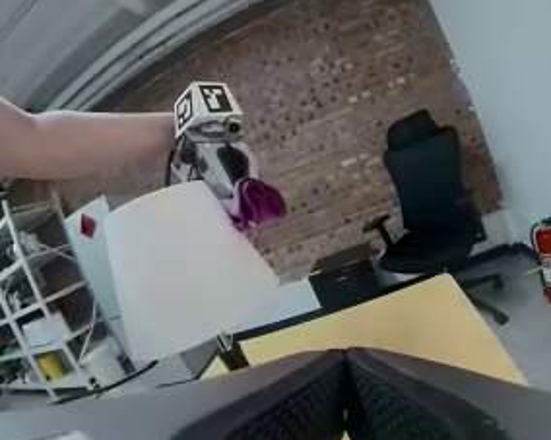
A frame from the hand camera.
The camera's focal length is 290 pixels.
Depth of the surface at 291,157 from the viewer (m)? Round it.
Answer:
approx. 2.1 meters
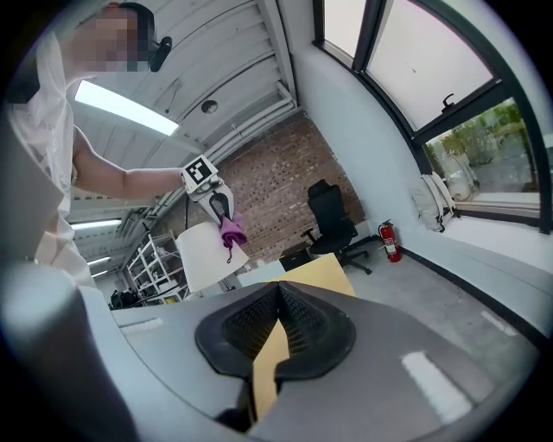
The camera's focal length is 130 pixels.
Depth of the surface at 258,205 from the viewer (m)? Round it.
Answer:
approx. 2.2 meters
